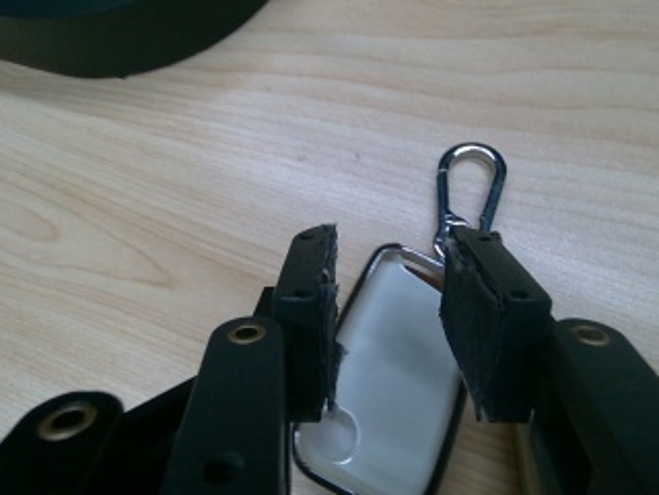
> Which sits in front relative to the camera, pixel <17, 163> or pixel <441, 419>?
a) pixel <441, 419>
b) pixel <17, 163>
a
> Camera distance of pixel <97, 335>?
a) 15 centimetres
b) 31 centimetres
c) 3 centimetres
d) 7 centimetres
a
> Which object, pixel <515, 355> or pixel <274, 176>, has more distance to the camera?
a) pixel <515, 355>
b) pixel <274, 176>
b
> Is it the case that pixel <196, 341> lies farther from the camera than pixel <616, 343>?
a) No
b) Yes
b
